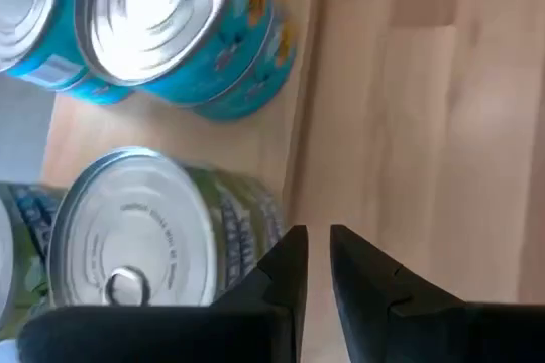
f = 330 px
[request] From the tips of the fingers, how far is it to the can at pixel <140, 201>?
[a] 0.071 metres
[b] 0.136 metres
[reply] a
[request] Side of the blue-labelled tin at pixel <174, 46> with respect to the end effector: left or right?
[a] right
[b] left
[reply] b
[request] How far must the jaws travel forward to reach the level of the blue-labelled tin at pixel <174, 46>?
[a] 0.017 metres
[b] 0.034 metres
[c] 0.008 metres
[reply] b
